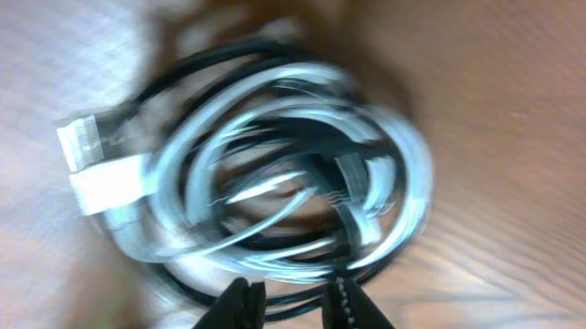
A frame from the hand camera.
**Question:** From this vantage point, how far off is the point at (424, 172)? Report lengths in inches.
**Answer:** 6.3 inches

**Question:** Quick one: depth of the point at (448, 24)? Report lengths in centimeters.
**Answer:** 12.2 centimeters

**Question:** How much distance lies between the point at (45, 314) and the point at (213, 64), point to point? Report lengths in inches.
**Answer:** 6.9 inches

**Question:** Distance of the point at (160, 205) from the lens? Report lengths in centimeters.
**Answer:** 13.2 centimeters

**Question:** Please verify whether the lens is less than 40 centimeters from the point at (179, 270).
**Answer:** Yes

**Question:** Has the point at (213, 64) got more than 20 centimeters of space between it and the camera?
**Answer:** No

